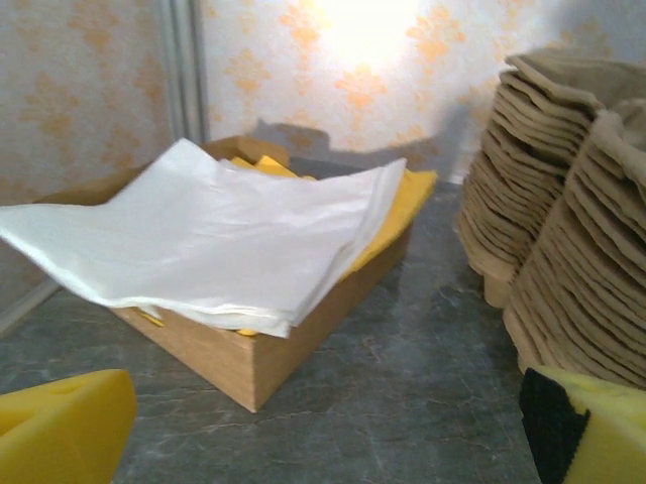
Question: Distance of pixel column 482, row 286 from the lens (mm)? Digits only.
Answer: 319

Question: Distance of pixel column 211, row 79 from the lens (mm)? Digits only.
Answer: 504

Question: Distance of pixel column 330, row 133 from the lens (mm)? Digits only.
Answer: 502

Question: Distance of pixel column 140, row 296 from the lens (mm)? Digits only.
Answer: 199

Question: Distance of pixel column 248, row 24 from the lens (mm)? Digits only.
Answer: 461

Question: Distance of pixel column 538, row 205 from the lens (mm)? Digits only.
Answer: 225

